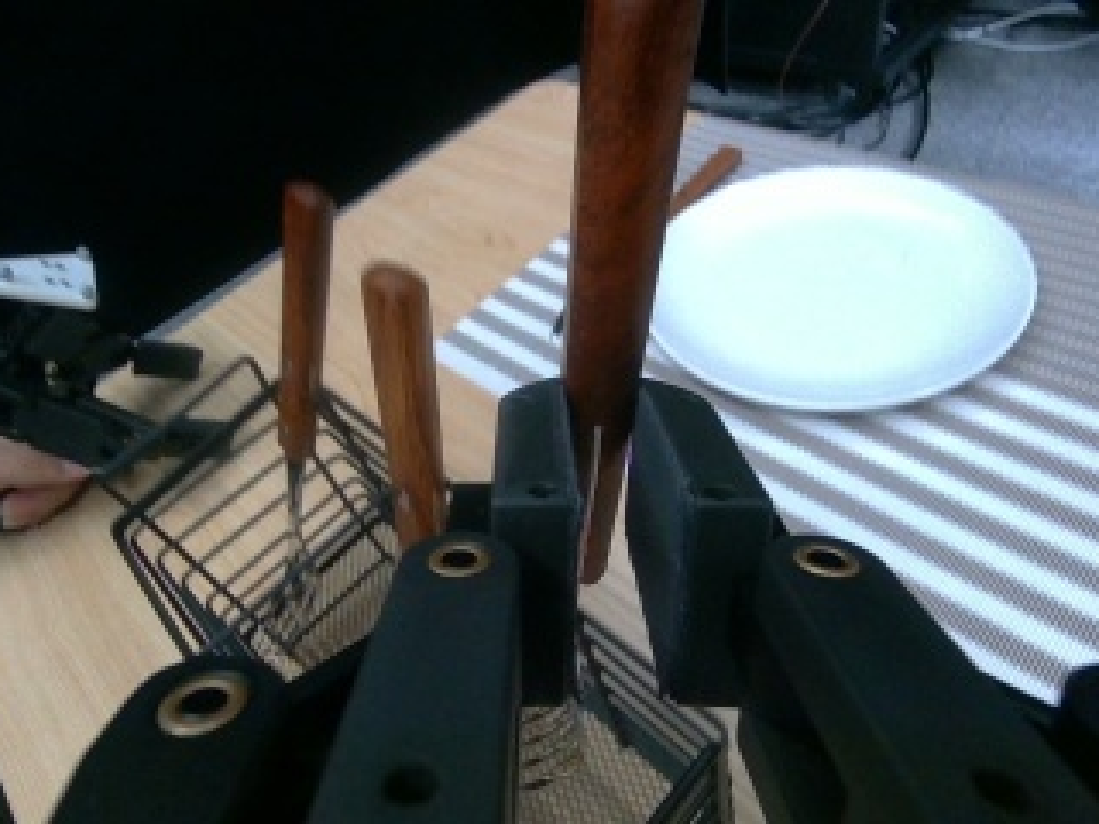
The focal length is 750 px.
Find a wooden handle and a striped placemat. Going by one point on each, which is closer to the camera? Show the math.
Wooden handle: at (396, 290), depth ≈ 16.1 cm
Striped placemat: at (1042, 489), depth ≈ 31.8 cm
Depths: 16.1 < 31.8
Answer: wooden handle
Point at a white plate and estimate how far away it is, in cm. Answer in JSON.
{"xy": [846, 286], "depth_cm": 41.6}
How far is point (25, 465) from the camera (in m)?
0.40
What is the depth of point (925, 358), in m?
0.37
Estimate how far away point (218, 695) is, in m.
0.06
